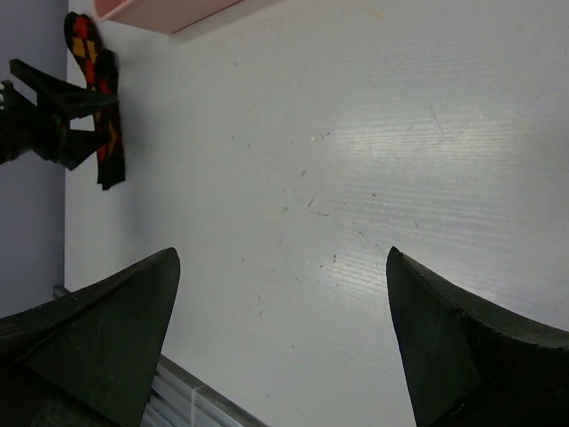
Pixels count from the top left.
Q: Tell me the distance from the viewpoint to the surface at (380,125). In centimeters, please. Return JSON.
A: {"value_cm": 29.2}
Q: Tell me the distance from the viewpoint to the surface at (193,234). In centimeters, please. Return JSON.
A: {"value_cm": 46.6}
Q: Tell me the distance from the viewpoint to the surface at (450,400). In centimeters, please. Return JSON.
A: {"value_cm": 8.5}
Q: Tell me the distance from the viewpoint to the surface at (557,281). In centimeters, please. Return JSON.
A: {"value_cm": 21.7}
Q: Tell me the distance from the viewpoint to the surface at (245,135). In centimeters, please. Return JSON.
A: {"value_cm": 39.8}
